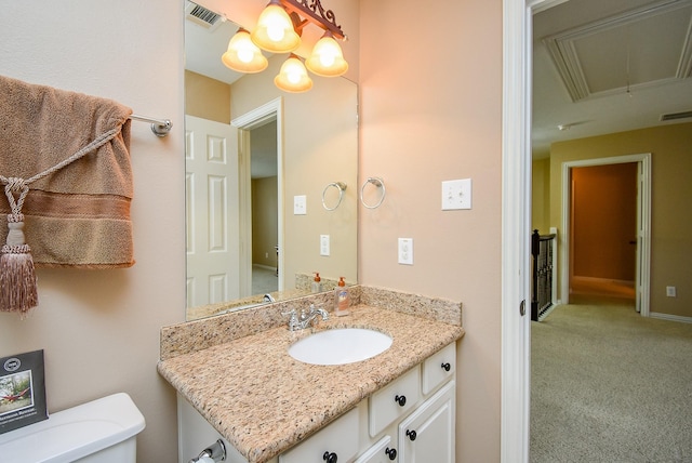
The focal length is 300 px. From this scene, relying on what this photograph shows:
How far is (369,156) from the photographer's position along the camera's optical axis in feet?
5.15

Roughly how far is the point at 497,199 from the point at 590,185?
6.59 meters

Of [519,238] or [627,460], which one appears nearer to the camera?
[519,238]

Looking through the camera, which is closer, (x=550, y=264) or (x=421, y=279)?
(x=421, y=279)

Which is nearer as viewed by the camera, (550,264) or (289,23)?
(289,23)

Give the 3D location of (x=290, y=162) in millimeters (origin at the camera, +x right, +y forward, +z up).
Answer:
(-258, 1406, 319)

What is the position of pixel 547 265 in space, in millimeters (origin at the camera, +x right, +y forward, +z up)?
(2818, 4234, -476)

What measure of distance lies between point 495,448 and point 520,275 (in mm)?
686

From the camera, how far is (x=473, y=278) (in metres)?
1.21

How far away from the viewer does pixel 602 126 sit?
3.90 meters

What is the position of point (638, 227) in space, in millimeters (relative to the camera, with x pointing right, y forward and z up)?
(3956, 4098, 51)

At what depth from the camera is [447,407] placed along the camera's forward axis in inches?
46.3

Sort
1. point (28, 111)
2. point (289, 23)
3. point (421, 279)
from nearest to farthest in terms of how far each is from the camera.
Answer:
point (28, 111) < point (289, 23) < point (421, 279)

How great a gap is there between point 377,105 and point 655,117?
4085 mm

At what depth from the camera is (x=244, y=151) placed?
4.01ft

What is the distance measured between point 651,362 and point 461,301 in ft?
9.00

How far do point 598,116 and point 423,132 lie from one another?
3.54m

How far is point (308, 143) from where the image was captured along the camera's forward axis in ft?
4.91

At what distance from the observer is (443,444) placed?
1151 millimetres

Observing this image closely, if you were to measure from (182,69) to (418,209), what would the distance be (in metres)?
1.04

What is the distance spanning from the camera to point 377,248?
5.04 feet

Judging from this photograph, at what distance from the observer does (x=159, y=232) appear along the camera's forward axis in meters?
0.94

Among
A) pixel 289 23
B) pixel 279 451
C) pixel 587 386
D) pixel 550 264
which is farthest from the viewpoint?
pixel 550 264
